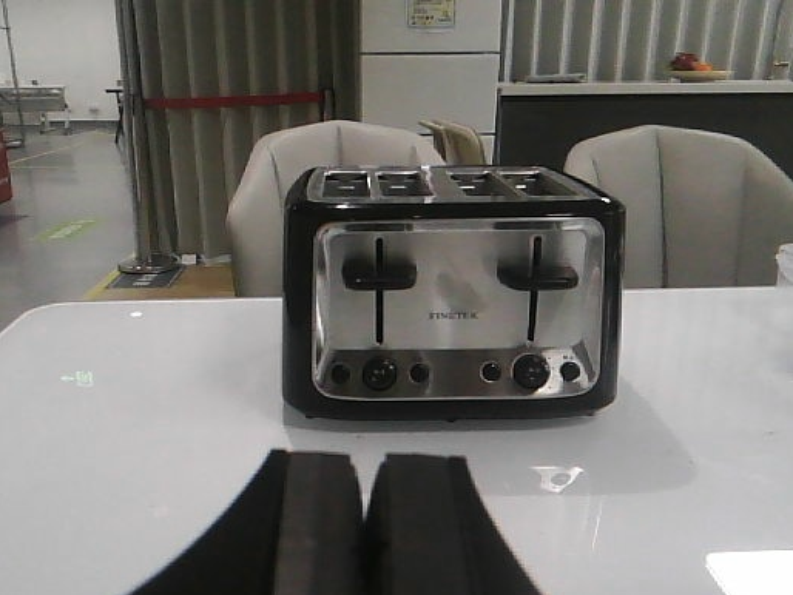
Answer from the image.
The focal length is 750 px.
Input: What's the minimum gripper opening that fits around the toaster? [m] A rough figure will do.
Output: 0.25 m
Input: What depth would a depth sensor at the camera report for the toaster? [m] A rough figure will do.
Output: 0.56 m
